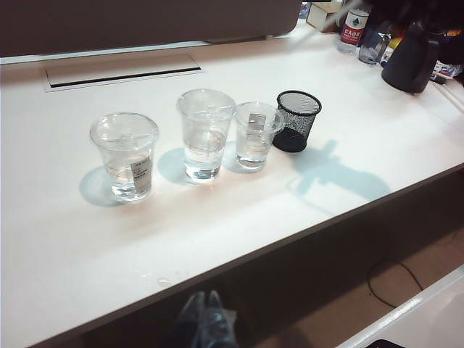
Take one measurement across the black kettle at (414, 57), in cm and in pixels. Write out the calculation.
Actual size ≈ 12.0 cm
Edges: (396, 48), (433, 67)
Size in pixels = √((433 - 396)² + (67 - 48)²) = 42 px
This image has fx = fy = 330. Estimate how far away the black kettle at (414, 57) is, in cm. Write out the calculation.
Distance = focal length × actual size / size in pixels = 330 × 12.0 / 42 = 94.3 cm
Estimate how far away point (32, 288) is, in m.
0.425
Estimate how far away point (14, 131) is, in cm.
63.2
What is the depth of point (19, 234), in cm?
47.7
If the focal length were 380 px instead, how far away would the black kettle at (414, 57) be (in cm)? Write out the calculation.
Distance = focal length × actual size / size in pixels = 380 × 12.0 / 42 = 108.6 cm
